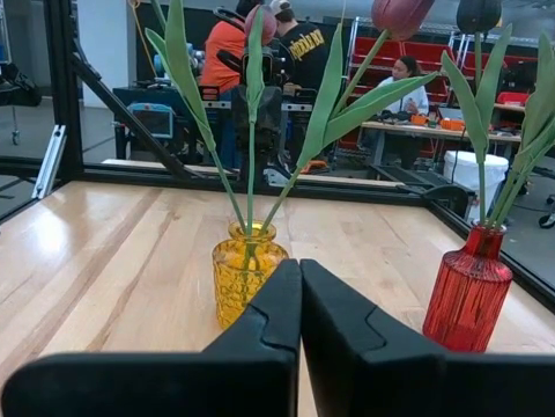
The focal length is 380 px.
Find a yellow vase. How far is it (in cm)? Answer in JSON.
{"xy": [243, 270], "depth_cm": 33.0}
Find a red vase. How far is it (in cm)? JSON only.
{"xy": [474, 277], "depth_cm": 32.8}
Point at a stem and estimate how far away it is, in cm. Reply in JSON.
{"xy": [300, 168], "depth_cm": 30.8}
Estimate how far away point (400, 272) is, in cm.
50.5
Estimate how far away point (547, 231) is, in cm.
314.7
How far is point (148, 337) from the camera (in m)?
0.345
